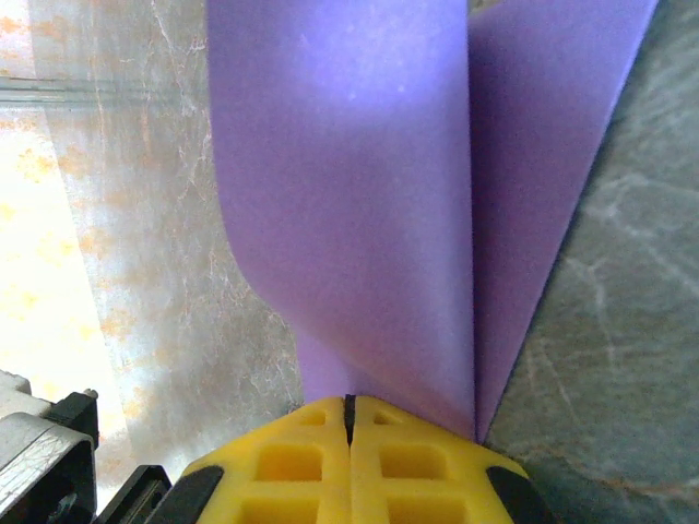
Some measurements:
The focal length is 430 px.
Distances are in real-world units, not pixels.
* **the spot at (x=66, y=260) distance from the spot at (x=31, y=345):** 13.9 centimetres
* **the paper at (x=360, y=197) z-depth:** 7.6 centimetres
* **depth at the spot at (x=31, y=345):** 63.4 centimetres
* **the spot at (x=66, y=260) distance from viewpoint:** 68.6 centimetres
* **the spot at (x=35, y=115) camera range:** 70.5 centimetres
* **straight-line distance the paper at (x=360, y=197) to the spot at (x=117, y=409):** 75.0 centimetres
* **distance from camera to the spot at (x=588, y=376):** 5.4 centimetres
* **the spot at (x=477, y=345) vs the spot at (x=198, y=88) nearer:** the spot at (x=477, y=345)
